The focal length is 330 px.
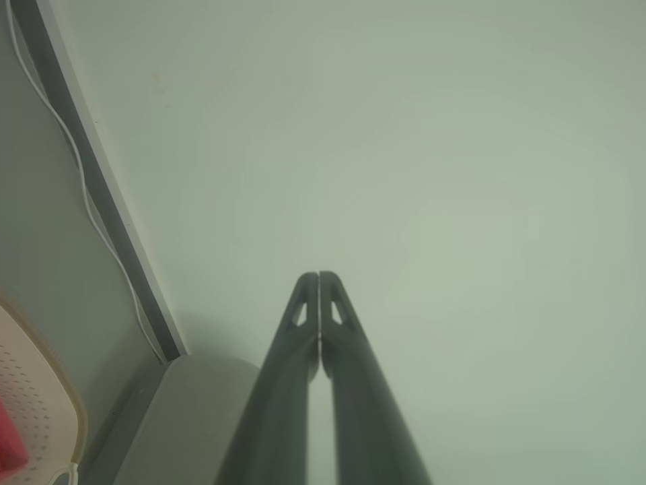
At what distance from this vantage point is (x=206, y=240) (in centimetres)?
74.6

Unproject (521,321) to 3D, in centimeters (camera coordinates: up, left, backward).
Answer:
(-19.5, -48.9, -79.2)

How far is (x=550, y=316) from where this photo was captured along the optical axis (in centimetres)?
77.4

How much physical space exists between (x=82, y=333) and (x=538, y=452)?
1.381 m

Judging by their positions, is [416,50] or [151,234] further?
[151,234]

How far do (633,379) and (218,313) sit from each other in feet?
3.761

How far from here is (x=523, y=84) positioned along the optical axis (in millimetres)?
551

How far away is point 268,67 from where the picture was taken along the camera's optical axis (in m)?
0.568

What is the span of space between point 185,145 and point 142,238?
257 mm

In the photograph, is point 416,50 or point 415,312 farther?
point 415,312

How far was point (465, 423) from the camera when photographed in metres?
1.000

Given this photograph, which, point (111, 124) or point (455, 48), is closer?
point (455, 48)

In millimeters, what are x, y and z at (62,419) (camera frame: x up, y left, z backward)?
(-241, 356, -422)

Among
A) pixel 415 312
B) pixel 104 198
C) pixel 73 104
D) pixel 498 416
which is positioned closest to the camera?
pixel 73 104

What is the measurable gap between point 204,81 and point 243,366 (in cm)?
59.7

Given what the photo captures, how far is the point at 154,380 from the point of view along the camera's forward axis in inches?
28.67

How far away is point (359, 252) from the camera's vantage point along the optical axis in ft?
2.410

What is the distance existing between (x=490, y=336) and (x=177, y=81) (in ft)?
2.928

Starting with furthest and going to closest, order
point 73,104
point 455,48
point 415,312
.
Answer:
point 415,312 → point 73,104 → point 455,48

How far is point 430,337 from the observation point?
838mm

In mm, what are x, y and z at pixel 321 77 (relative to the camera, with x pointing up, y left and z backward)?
(283, 2, -571)

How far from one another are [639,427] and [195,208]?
1.428 metres

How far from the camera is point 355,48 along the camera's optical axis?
1.790 feet
